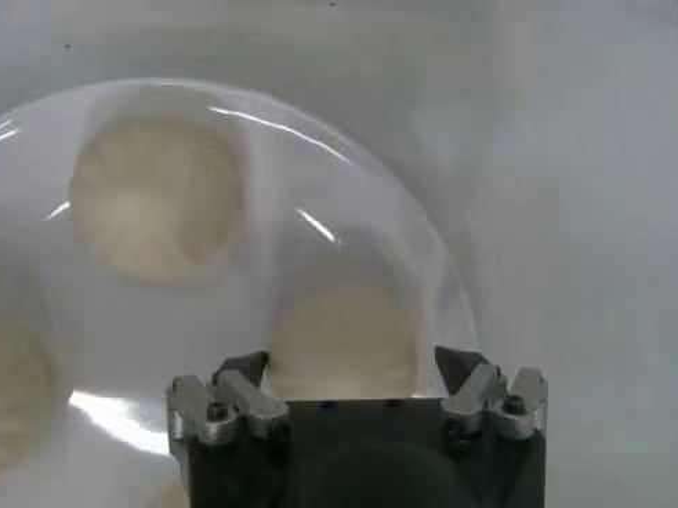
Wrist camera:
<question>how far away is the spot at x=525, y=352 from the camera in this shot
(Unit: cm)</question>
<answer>27.3 cm</answer>
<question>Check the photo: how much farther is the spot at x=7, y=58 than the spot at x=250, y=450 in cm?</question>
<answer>10.8 cm</answer>
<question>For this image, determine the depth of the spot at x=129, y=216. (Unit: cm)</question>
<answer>24.0 cm</answer>
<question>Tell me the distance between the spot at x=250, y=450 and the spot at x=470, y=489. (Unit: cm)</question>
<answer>6.6 cm</answer>
